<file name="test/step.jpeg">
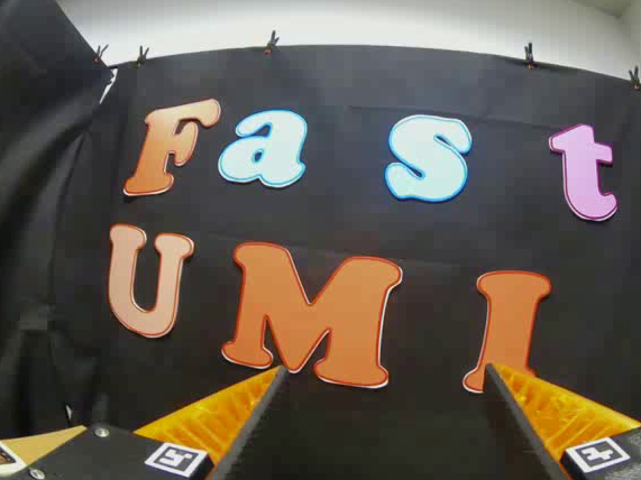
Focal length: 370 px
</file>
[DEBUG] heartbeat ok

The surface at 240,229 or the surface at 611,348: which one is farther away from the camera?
Probably the surface at 240,229.
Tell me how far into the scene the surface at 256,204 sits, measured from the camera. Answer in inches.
Looks like 32.3 inches.
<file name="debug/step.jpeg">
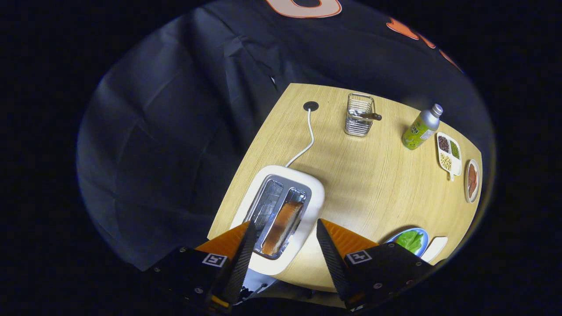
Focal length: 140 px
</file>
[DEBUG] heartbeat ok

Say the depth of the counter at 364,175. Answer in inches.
13.3 inches or so.
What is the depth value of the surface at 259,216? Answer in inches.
8.9 inches.
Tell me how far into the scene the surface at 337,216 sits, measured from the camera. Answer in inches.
Maybe 12.6 inches.
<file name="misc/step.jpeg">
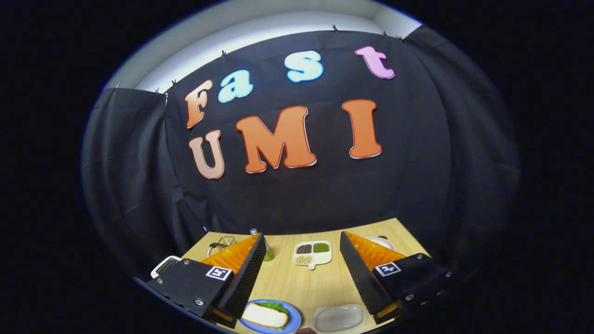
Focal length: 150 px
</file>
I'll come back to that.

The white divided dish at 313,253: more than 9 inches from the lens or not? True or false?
True
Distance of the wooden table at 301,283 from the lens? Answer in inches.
The wooden table at 301,283 sits about 15.0 inches away.
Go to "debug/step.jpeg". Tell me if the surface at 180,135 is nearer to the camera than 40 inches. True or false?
True
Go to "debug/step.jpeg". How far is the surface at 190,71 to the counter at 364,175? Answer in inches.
The distance is about 31.0 inches.
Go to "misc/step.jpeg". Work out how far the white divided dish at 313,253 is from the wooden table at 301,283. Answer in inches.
~6.3 inches
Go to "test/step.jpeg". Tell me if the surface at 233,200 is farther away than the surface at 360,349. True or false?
True
